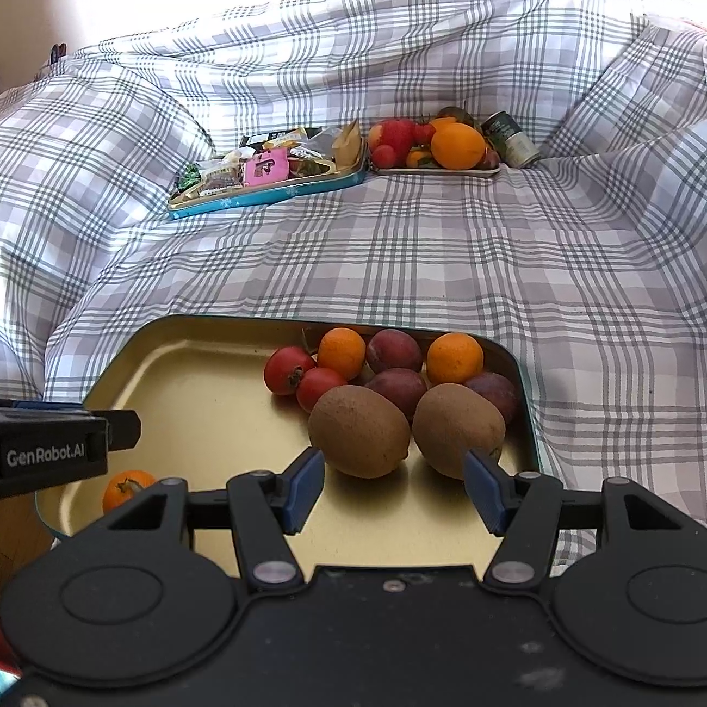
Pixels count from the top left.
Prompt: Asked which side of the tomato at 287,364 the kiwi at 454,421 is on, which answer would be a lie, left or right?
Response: left

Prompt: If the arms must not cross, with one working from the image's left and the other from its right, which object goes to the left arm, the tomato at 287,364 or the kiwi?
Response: the tomato

